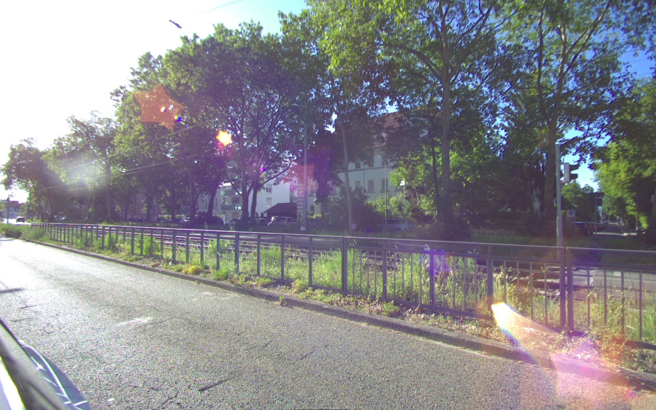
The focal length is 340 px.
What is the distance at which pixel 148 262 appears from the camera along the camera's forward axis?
9562 mm

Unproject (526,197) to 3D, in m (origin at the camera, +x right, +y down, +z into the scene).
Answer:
(22.49, -0.67, 37.63)

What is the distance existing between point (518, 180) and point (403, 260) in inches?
1297

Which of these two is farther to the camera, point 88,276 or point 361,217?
point 361,217

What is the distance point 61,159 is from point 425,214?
183 feet

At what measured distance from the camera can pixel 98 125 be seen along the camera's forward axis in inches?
2365

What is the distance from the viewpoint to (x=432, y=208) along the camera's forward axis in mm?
37291

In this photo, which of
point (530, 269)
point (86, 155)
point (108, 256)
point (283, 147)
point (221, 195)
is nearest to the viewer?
point (530, 269)

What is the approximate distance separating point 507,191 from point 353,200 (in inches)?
806

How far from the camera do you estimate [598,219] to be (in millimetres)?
20160

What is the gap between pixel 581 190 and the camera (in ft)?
262

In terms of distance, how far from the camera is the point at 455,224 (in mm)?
20267

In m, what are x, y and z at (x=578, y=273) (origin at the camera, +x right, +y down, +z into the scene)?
(6.34, 1.68, 8.44)

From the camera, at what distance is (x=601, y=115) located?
66.2 feet

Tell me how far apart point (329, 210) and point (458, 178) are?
15.7 m

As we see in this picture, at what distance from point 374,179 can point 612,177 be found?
31893 mm

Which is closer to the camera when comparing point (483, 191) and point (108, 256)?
point (108, 256)

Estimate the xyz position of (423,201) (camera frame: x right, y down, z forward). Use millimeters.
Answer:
(11198, -237, 38010)

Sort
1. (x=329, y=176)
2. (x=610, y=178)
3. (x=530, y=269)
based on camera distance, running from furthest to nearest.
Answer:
1. (x=610, y=178)
2. (x=329, y=176)
3. (x=530, y=269)

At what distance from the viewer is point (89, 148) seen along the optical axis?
178 ft

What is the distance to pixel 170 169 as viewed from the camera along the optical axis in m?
50.4

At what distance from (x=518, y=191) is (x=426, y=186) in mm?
10123

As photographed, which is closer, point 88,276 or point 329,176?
point 88,276
